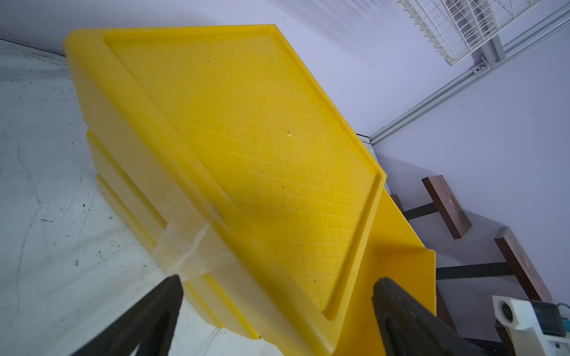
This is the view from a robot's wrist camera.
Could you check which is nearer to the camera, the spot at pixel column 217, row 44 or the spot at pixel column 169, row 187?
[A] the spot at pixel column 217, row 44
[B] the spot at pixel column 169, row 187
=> B
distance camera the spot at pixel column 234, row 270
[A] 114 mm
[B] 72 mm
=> A
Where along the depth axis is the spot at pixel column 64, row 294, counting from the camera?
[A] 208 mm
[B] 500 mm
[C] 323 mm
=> A
